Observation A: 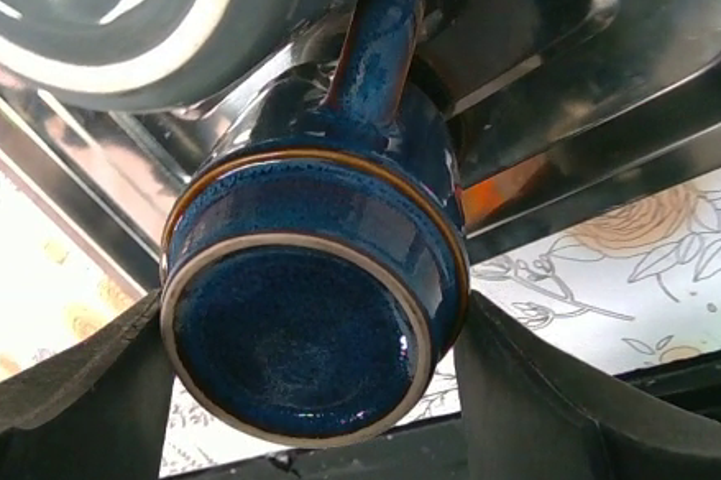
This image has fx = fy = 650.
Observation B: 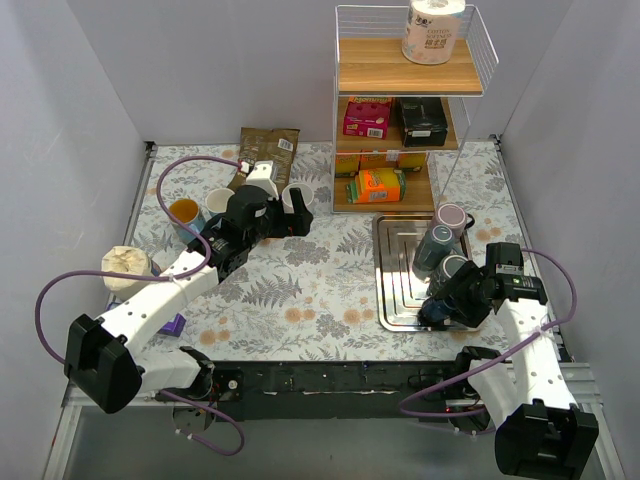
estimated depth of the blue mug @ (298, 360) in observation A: 4.7 in
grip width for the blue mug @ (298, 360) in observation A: 2.3 in
